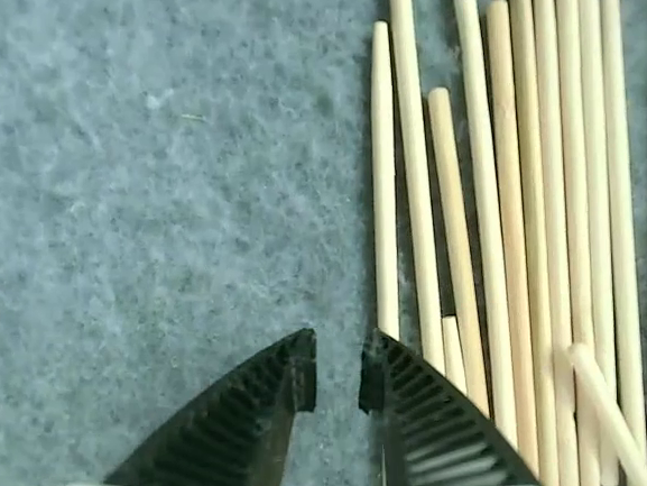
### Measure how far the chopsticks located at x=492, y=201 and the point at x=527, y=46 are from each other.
0.042 metres

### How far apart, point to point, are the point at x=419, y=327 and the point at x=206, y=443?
0.071 metres

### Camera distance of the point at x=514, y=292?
0.137 metres

